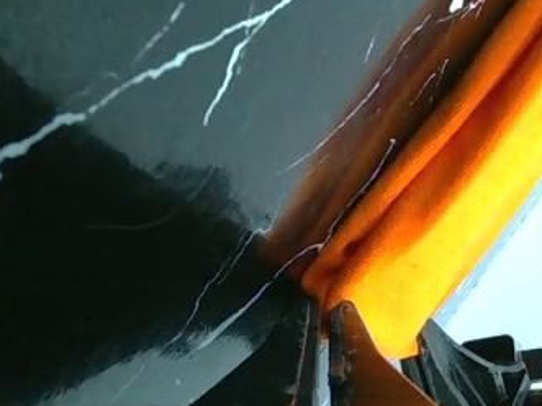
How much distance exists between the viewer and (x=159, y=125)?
7.0 centimetres

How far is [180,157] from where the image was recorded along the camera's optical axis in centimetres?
7.6

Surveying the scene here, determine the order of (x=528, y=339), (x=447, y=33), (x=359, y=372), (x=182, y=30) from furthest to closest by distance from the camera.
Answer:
1. (x=528, y=339)
2. (x=447, y=33)
3. (x=359, y=372)
4. (x=182, y=30)

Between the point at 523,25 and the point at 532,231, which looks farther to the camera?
the point at 532,231

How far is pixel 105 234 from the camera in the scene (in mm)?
73

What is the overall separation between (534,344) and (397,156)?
65.6 centimetres

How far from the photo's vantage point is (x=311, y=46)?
3.34 inches

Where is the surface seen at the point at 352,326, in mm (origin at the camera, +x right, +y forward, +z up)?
(16, 123, -24)

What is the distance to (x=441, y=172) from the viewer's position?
149mm

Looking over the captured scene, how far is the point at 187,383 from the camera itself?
12.2cm

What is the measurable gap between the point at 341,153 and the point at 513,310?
0.683 metres

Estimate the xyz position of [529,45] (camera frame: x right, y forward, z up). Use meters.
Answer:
(0.061, 0.148, 0.038)

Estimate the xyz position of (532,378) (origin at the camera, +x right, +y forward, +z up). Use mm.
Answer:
(177, 410, -119)

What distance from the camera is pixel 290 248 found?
4.90 inches

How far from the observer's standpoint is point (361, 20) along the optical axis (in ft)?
0.300

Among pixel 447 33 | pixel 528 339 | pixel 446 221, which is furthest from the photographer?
pixel 528 339

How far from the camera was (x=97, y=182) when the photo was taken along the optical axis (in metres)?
0.067

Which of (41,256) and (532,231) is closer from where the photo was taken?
(41,256)

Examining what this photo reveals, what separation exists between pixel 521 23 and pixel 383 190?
5.0 centimetres

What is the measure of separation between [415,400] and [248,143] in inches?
1.65

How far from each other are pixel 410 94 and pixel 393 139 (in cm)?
1.3
